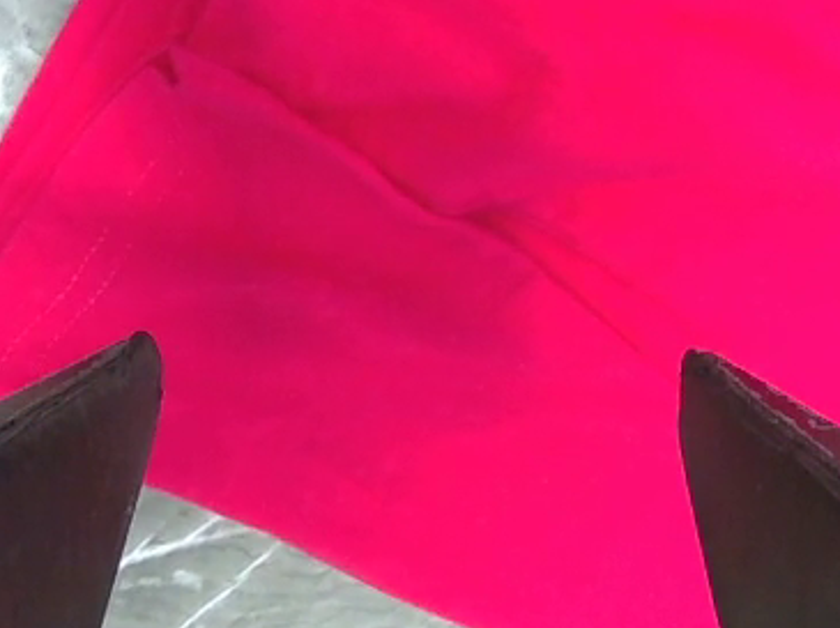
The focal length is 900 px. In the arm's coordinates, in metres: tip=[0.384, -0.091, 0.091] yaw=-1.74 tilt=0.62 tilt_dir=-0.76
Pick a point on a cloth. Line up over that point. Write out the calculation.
Cloth: at (489, 79)
Going straight down, the gripper lands at: (313, 222)
Offset right in the image ≈ 0.043 m
Offset up in the image ≈ 0.033 m
Image right, in the arm's axes = (cos(yaw), sin(yaw)) = (cos(-1.74), sin(-1.74)) = (-0.168, -0.986)
Image up, in the arm's axes = (-sin(yaw), cos(yaw)) = (0.986, -0.168)
Move = offset right × image right + offset up × image up = 0.043 × (-0.168, -0.986) + 0.033 × (0.986, -0.168) = (0.025, -0.048) m
New position = tip + move = (0.384, -0.091) + (0.025, -0.048) = (0.409, -0.139) m
Distance to move = √(0.025² + (-0.048)²) = 0.054 m
Lined up before the move (within 0.02 m)? 0.054 ≥ 0.02, so no
